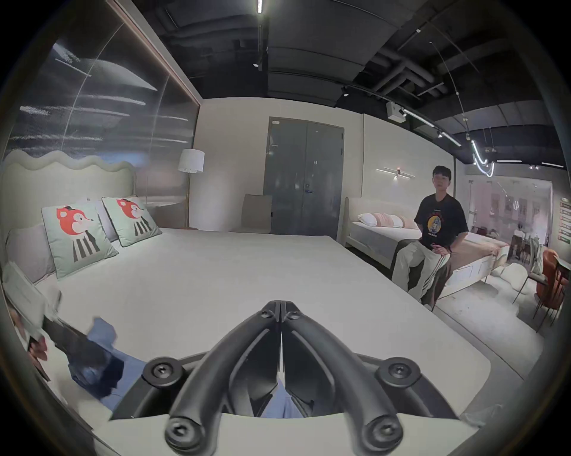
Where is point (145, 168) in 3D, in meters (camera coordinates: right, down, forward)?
(-1.612, -0.700, 1.423)

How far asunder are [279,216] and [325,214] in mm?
871

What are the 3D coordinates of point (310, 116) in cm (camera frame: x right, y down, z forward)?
(47.7, -210.7, 270.5)

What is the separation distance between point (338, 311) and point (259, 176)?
271.9 cm

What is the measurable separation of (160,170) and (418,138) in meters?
5.312

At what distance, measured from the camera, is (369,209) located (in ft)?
9.480

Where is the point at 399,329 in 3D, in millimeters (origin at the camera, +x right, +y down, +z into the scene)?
(319, 280, 348)

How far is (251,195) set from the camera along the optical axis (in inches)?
82.71

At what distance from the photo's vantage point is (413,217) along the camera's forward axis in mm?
2987

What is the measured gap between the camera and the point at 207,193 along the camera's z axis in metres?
2.776

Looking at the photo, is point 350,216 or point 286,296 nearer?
point 286,296

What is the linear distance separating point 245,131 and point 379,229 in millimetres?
2772

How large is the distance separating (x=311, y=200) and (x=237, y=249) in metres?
2.273

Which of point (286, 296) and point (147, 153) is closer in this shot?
point (286, 296)

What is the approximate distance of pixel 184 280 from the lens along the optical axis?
54.4cm

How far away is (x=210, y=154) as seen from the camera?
104.59 inches

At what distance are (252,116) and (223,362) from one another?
11.019 feet

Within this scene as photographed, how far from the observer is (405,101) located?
8.603 ft

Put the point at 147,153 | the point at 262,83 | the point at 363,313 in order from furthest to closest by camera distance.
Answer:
1. the point at 262,83
2. the point at 147,153
3. the point at 363,313

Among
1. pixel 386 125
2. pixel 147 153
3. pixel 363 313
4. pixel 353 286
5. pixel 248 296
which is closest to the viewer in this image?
pixel 363 313

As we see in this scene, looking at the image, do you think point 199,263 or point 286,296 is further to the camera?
point 199,263

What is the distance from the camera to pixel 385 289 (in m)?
0.573

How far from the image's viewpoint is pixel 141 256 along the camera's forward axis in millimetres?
669
